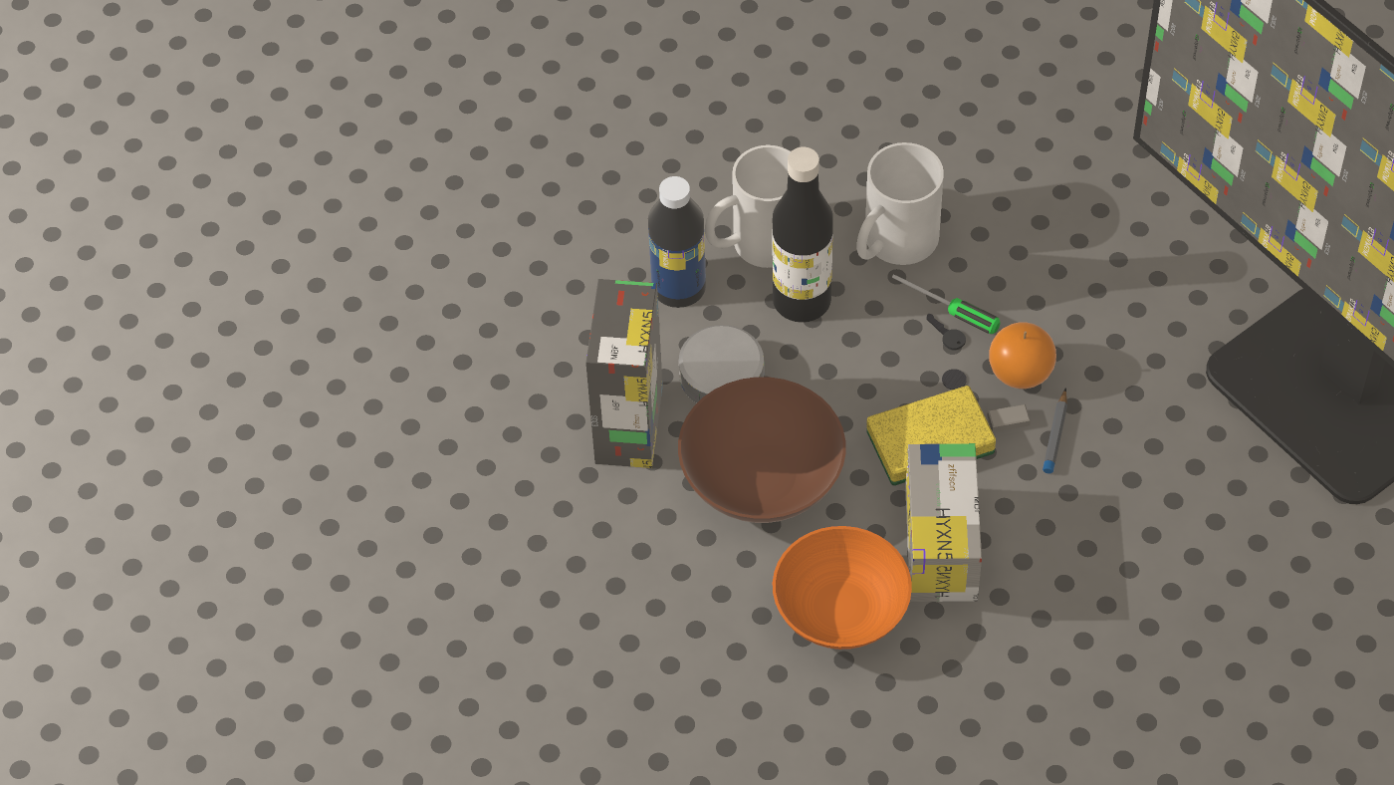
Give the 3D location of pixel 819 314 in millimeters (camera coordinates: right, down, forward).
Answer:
(125, -79, 3223)

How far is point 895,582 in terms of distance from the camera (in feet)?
9.93

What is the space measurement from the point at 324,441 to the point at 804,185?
54.4 cm

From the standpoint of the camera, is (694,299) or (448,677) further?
(694,299)

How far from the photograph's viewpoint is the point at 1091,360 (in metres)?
3.19

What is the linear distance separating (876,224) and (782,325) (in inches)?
5.53

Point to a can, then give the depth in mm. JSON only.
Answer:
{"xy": [718, 360], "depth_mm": 3158}

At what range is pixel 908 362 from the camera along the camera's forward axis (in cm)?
319.4

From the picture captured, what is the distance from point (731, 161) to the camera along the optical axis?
3.34m

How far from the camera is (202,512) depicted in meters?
3.11

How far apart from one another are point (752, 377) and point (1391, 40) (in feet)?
2.71

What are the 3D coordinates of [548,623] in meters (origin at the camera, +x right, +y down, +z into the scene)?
(-0.143, 0.221, 3.036)

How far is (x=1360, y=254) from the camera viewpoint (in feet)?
9.74

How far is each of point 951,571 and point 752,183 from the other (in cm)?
49.7

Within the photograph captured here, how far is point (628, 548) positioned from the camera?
3.08 meters

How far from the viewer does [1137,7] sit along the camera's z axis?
3445 mm

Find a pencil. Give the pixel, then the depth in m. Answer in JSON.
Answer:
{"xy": [1055, 434], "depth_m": 3.130}

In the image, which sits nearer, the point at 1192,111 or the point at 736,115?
the point at 1192,111

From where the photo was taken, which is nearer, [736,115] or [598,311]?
[598,311]
